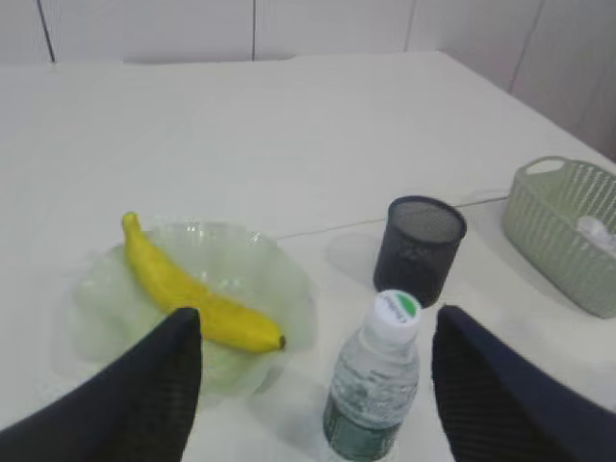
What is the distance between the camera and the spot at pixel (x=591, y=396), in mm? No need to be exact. 469
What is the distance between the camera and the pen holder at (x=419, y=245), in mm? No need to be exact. 478
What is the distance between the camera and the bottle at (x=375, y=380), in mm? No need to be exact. 311
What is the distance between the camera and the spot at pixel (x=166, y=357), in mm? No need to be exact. 95
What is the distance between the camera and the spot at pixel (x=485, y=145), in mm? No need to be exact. 867
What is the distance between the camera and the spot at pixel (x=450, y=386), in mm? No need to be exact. 105
